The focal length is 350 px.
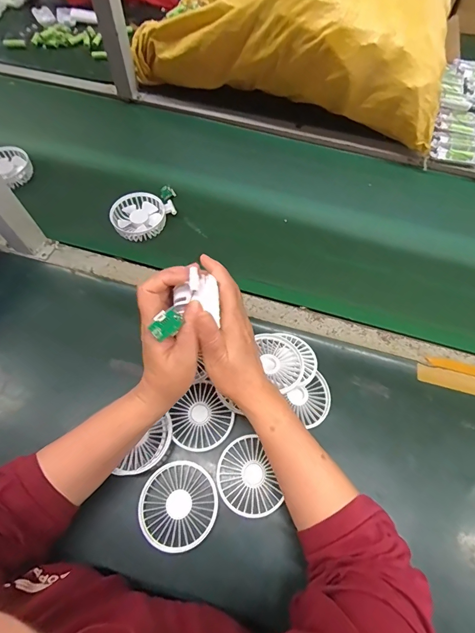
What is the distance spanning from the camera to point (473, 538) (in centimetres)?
41.1

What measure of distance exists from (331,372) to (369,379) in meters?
0.055

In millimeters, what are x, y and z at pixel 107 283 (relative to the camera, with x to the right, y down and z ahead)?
(-199, -52, 544)

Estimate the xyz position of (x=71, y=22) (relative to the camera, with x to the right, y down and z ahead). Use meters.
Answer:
(-0.434, -0.771, 0.886)

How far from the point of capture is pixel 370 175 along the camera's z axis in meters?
0.661

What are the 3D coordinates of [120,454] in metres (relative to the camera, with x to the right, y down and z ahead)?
(-0.125, 0.147, 0.391)

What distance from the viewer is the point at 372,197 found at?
66.3cm

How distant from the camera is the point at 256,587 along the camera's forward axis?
390 millimetres

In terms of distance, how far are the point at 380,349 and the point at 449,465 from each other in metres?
0.162

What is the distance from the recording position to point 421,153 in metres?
0.672

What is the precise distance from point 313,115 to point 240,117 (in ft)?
0.550

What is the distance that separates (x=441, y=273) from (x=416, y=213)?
12.1cm

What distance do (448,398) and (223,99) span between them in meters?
0.799

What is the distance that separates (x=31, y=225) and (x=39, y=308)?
12.7cm

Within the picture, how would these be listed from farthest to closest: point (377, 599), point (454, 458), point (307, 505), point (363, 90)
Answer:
1. point (363, 90)
2. point (454, 458)
3. point (307, 505)
4. point (377, 599)

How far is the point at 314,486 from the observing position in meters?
0.348

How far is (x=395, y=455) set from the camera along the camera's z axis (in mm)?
447

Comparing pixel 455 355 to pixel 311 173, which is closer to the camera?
pixel 455 355

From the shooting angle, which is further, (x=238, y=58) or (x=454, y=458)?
(x=238, y=58)

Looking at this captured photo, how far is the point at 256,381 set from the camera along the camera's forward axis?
0.355m

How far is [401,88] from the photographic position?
2.008 ft

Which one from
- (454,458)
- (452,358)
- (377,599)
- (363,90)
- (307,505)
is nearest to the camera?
(377,599)

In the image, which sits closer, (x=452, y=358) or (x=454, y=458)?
(x=454, y=458)
